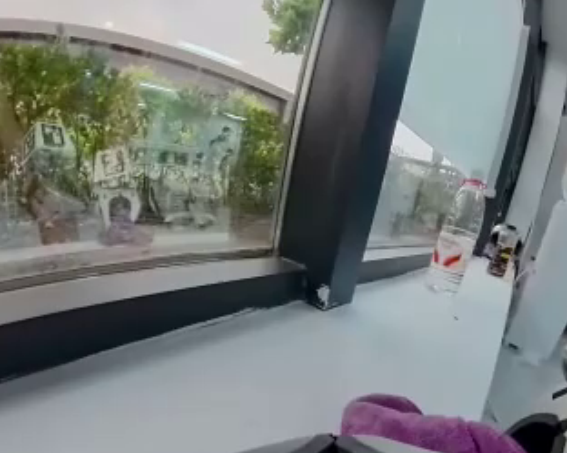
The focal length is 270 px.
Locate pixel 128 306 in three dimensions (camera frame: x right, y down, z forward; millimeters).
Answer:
(-145, 66, 234)

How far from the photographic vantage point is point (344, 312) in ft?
1.268

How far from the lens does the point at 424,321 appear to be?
40.3 centimetres

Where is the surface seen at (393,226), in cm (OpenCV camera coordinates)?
(30.9, -0.9, 74.9)

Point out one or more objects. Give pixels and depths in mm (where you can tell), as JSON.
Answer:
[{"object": "purple cloth", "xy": [437, 430], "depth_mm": 107}, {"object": "dark upright window post", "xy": [371, 77]}]

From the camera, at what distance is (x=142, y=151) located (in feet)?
1.019

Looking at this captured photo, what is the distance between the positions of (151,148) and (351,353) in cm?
33.0

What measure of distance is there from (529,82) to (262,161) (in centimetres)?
208.3

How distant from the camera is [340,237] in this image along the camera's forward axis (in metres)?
0.359

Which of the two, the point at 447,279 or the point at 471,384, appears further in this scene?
the point at 447,279

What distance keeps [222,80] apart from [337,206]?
0.218 metres

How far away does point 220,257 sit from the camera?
1.259 ft

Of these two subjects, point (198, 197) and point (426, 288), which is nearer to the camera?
point (198, 197)

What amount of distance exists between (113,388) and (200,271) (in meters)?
0.163

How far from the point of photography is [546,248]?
104.5cm

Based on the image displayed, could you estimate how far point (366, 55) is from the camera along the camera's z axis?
339mm

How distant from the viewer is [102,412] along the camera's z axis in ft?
0.522

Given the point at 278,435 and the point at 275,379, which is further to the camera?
the point at 275,379
